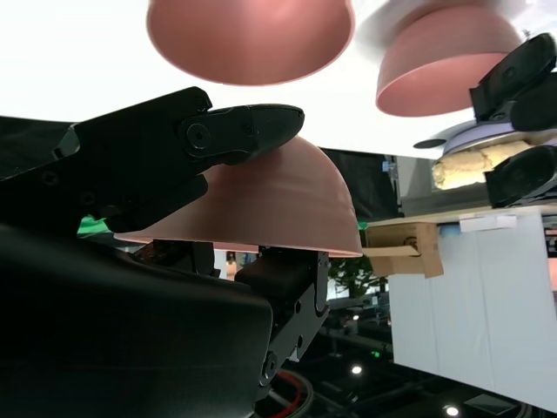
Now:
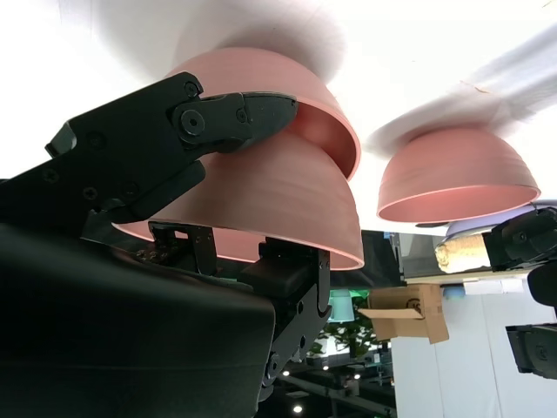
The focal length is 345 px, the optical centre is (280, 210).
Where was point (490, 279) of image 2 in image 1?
[486, 215]
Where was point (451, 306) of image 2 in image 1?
[446, 244]
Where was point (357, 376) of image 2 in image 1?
[355, 317]
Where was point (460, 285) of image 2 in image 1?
[456, 223]
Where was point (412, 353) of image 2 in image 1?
[409, 291]
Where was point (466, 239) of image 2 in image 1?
[464, 156]
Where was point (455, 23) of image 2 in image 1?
out of view
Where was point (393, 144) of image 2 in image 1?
[392, 33]
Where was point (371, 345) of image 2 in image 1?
[369, 286]
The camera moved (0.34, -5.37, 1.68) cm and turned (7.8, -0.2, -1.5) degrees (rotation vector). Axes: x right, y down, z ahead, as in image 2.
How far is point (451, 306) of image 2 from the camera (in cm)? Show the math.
Match in image 1: (446, 244)
Lens distortion: small
Corrected for the turn = (446, 244) rotated by (-7.8, 0.2, 1.5) degrees = (450, 297)
Parallax in y = 297 - 306 = -9 px, too small to triangulate
Depth: about 194.5 cm
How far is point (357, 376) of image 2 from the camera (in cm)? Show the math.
Match in image 1: (355, 317)
Lens distortion: small
Corrected for the turn = (355, 317) rotated by (-7.8, 0.2, 1.5) degrees = (357, 373)
Parallax in y = 373 - 376 = -3 px, too small to triangulate
Depth: about 474.3 cm
